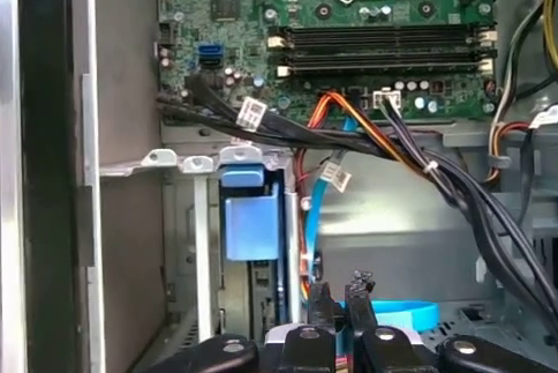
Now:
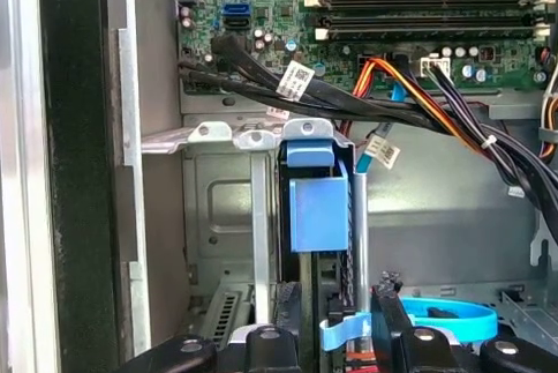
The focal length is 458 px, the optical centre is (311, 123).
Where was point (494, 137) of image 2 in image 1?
[435, 163]
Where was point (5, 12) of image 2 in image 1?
[8, 54]
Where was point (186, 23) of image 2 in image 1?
[164, 63]
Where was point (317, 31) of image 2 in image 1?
[279, 69]
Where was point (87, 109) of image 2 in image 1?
[53, 139]
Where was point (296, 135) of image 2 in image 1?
[231, 160]
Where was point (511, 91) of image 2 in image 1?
[465, 121]
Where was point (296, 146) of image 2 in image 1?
[231, 169]
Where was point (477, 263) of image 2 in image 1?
[439, 283]
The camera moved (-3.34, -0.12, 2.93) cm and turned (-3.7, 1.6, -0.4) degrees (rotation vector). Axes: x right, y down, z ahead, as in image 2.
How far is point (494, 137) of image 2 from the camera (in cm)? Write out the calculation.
Match in image 1: (435, 163)
Lens distortion: small
With the camera's turn undone = (435, 163) rotated by (3.7, -1.6, 0.4) degrees = (421, 134)
Parallax in x = 421 - 494 = -73 px
Pixels from centre = 421 - 311 = 110 px
Depth = (focal length × move right - pixels from centre × move ahead) / parallax = (458 × (-3.34) - 110 × 2.93) / (-73) = (-1529.72 - 322.3) / (-73) = -1852.02 / (-73) = 25.4 cm
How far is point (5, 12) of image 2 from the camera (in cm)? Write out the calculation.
Match in image 1: (8, 54)
Lens distortion: small
With the camera's turn undone = (8, 54) rotated by (3.7, -1.6, 0.4) degrees = (-14, 20)
Parallax in x = -14 - 5 = -19 px
Pixels from centre = -14 - 311 = -325 px
Depth = (focal length × move right - pixels from centre × move ahead) / parallax = (458 × (-3.34) - (-325) × 2.93) / (-19) = (-1529.72 - (-952.25)) / (-19) = -577.47 / (-19) = 30.4 cm
